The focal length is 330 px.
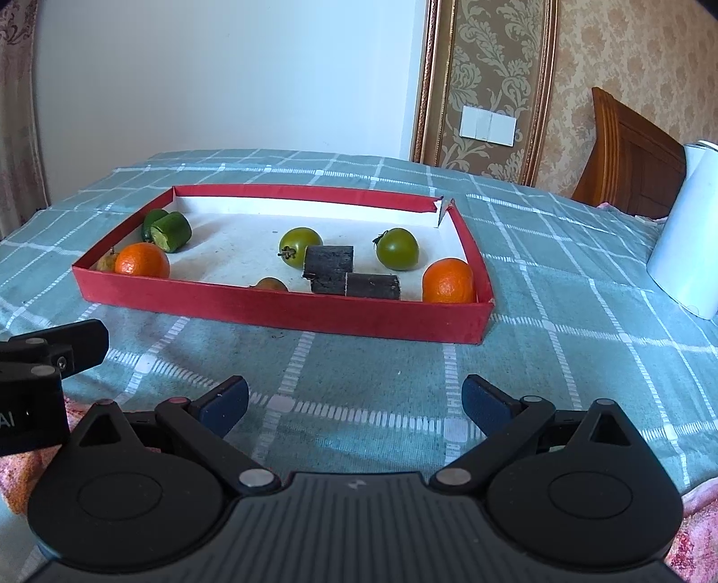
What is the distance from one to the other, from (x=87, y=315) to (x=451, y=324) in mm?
270

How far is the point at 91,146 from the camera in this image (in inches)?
28.54

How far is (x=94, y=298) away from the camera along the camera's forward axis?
8.25 inches

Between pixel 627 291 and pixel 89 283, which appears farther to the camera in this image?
pixel 627 291

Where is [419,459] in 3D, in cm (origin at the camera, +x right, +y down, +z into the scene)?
(3.0, 7.7, 14.6)

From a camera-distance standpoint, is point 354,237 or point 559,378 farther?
point 354,237

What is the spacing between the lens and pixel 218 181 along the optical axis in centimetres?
46.6

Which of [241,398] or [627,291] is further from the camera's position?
[627,291]

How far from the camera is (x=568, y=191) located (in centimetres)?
97.8

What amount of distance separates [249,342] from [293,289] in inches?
2.45

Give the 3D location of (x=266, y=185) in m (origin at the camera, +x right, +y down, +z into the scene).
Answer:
(-0.099, -0.125, 0.345)

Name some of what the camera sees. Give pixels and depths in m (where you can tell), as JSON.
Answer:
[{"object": "brown fruit", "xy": [269, 284], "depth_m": 0.208}, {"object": "white kettle", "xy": [684, 233]}, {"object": "red tray", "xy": [278, 307], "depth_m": 0.198}, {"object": "red patterned cloth", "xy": [32, 471]}, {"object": "orange", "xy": [142, 260], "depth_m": 0.200}]

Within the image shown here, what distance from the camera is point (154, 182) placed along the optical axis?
47.0cm

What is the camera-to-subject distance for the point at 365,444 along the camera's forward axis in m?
0.15

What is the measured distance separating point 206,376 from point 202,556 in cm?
15.4

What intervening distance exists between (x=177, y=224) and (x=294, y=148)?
688mm

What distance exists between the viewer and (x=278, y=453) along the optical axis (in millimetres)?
143

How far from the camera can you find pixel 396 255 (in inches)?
10.51
